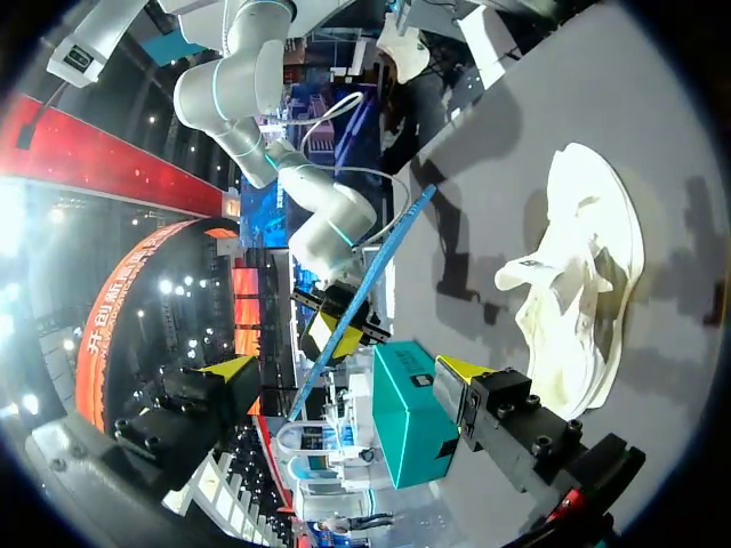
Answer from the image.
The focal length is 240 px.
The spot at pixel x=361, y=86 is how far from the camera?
The z-distance from the camera to the spot at pixel x=361, y=86 is 2.4 meters.
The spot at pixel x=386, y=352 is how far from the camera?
The z-distance from the camera to the spot at pixel x=386, y=352 is 0.7 meters.
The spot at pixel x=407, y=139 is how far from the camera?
The z-distance from the camera to the spot at pixel x=407, y=139 is 2.7 meters.
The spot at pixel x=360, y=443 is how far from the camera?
The z-distance from the camera to the spot at pixel x=360, y=443 is 4.4 meters.
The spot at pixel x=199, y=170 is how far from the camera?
The z-distance from the camera to the spot at pixel x=199, y=170 is 4.8 meters.
